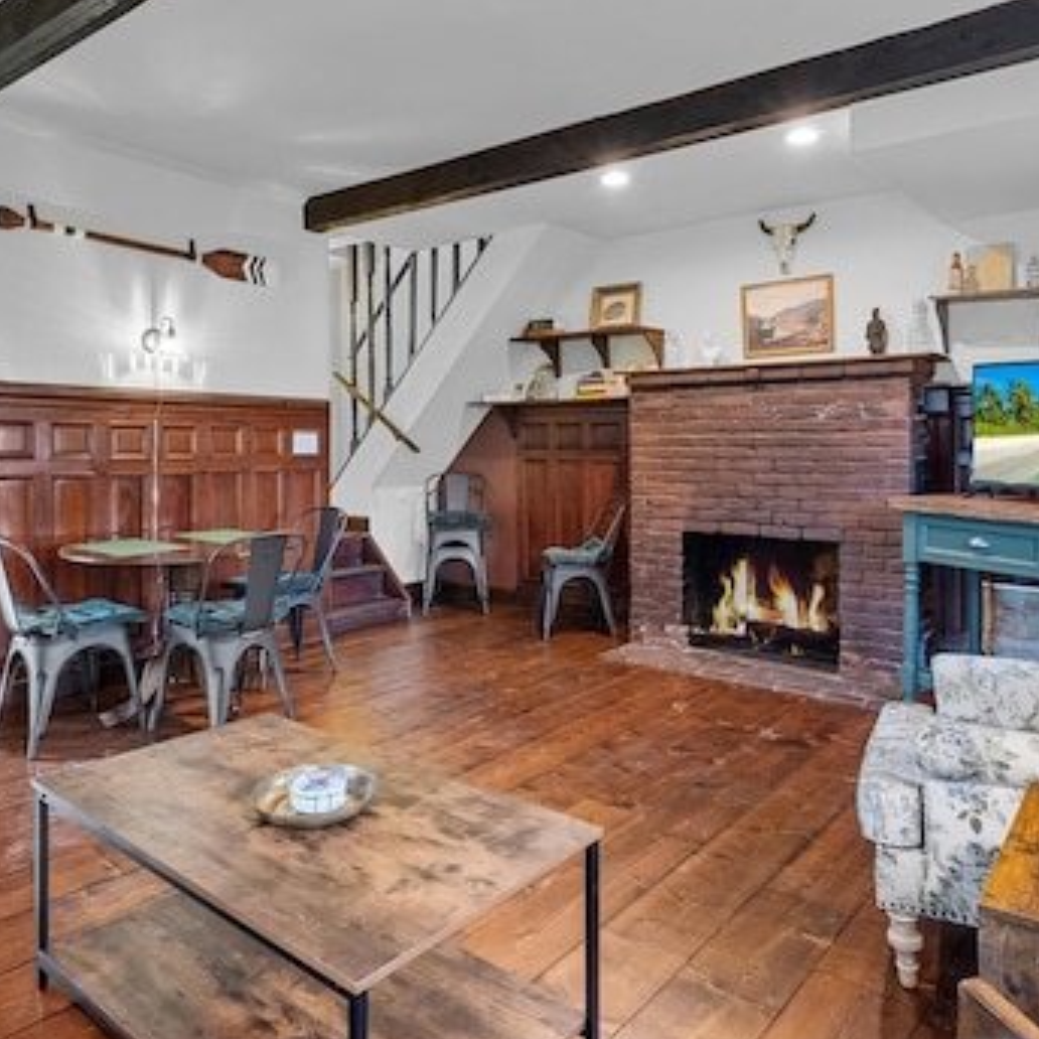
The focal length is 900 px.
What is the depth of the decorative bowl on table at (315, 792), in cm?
182.8
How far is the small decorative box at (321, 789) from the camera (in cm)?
182.1
